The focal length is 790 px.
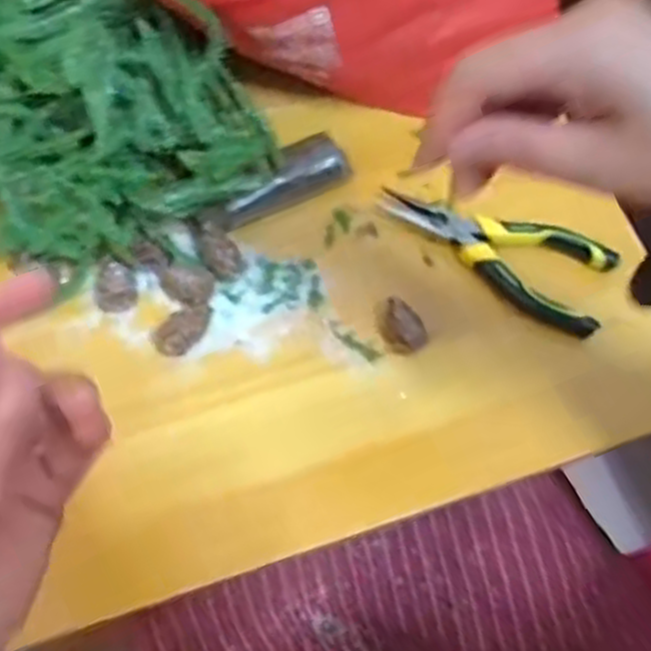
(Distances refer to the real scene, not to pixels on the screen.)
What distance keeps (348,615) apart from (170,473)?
14.2cm

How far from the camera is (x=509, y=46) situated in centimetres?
25.7

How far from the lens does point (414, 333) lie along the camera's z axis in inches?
18.37

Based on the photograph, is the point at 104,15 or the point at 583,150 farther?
the point at 104,15

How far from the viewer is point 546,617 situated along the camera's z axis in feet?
1.53

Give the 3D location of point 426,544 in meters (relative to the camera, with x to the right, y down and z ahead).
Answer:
(0.062, 0.135, 0.492)

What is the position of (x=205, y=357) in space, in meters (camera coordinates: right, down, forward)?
(-0.072, 0.019, 0.481)

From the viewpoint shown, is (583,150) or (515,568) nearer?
(583,150)

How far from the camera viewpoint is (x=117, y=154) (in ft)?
1.50

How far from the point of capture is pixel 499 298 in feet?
1.67

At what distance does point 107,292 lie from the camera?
468mm

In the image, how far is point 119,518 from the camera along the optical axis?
48.9cm

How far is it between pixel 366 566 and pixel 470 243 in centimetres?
21.6

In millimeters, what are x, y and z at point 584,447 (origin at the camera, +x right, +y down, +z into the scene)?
(158, 74, 485)

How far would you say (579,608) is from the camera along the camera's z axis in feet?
1.54

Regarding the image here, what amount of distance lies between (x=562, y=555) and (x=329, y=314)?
204 mm

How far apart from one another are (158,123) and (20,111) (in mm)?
76

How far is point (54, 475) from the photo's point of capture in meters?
0.29

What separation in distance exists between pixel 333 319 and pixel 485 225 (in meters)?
0.12

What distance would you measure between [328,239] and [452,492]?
18.2 cm
